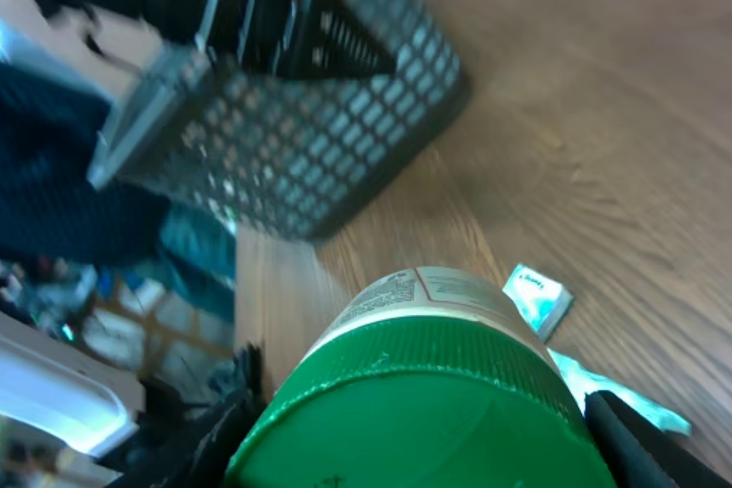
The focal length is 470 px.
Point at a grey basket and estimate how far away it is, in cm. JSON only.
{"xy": [273, 151], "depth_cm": 54.0}
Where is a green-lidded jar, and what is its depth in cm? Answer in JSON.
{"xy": [424, 418], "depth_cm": 7.0}
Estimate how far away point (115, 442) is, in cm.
44.5
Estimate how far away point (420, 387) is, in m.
0.07
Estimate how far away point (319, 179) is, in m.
0.59
